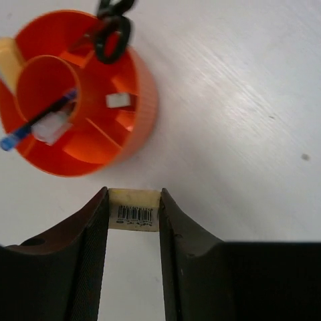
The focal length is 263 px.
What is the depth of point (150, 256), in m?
0.34
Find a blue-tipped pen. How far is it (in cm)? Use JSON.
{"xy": [33, 126], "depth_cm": 19.5}
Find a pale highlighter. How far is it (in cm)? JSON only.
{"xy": [4, 56], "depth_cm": 21.6}
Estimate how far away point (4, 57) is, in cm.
21.6
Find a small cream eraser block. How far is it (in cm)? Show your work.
Location: (134, 214)
Opposite edges: (133, 231), (135, 189)
Apparent span = sqrt((135 - 133)**2 + (231 - 189)**2) = 42 px
Actual span ~ 2.2 cm
Depth = focal length * actual span / apparent span = 263 * 2.2 / 42 = 13.8 cm
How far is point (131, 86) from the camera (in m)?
0.28
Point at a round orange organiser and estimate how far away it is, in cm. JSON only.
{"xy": [145, 93], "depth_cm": 22.7}
